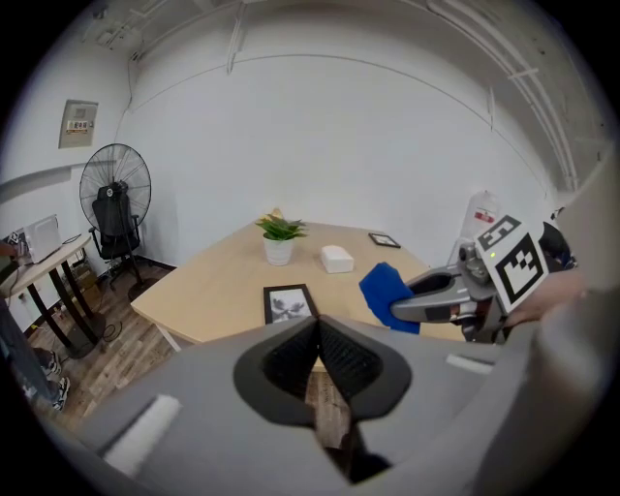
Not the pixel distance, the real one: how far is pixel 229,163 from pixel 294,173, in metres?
My estimate is 0.554 metres.
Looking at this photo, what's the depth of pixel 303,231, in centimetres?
Pixel 303,231 sits about 90.1 centimetres away.
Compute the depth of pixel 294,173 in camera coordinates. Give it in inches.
39.8 inches from the camera.
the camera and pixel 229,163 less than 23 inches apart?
No
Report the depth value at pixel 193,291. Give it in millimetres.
Depth: 303 millimetres.
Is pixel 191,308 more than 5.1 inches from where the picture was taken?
Yes
